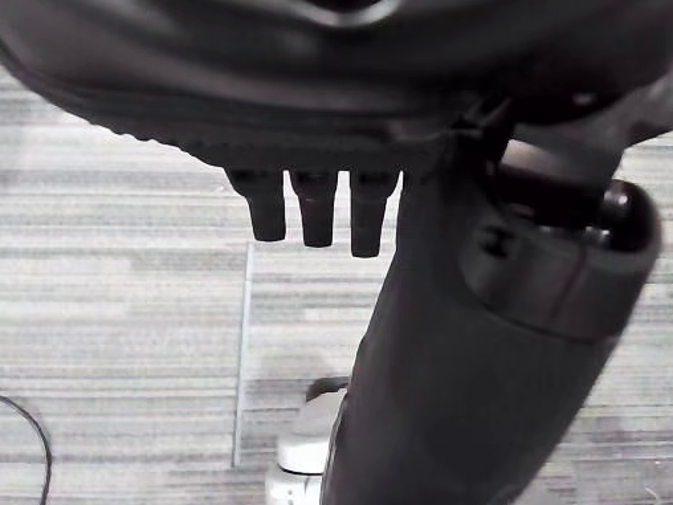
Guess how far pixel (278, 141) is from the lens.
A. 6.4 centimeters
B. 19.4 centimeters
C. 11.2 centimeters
A.
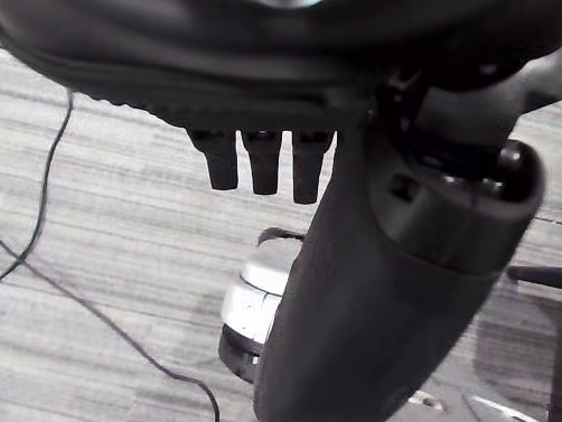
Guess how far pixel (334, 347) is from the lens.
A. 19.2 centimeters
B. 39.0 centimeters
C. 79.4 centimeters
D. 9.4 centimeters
D.
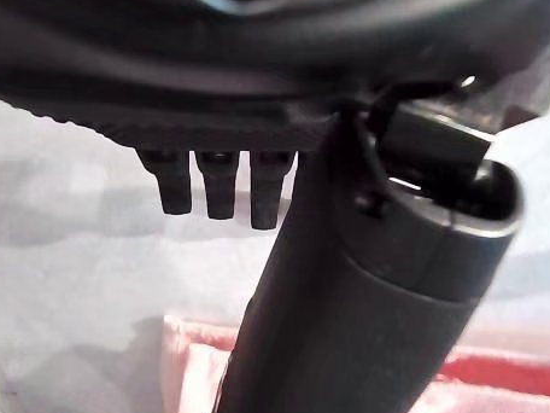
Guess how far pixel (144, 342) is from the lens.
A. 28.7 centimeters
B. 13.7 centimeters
A.
